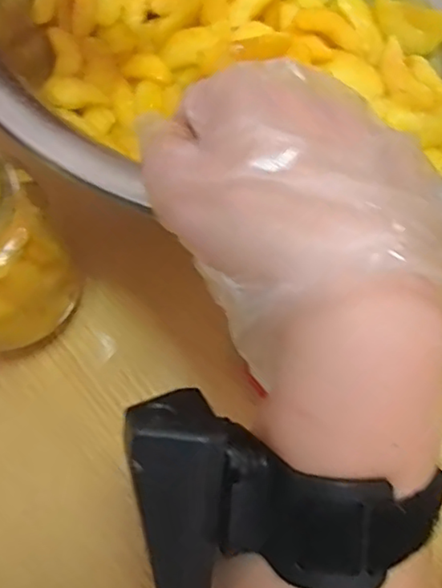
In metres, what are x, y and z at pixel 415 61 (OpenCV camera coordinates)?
(0.126, -0.151, 0.381)

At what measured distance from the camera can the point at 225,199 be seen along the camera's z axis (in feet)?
0.618

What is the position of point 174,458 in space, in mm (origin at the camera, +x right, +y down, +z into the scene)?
(-14, 52, 190)

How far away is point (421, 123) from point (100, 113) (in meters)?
0.184

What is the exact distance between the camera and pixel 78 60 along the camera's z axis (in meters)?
0.368

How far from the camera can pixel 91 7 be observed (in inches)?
15.16

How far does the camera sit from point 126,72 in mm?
371

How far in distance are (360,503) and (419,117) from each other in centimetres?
23.4

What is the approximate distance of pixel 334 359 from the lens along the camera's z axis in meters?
0.175

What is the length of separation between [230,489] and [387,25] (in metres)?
0.333

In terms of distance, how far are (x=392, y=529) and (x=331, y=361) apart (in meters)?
0.056

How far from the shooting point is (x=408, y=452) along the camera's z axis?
0.615 ft

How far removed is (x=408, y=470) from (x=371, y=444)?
0.064ft

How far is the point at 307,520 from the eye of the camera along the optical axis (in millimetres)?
185

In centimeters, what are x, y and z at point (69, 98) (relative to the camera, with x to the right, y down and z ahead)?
(-8.4, -10.9, 33.2)

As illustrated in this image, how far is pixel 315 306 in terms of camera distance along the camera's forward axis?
17.2 centimetres

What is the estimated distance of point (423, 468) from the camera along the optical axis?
19.2 cm

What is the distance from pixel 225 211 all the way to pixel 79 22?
25.8 centimetres
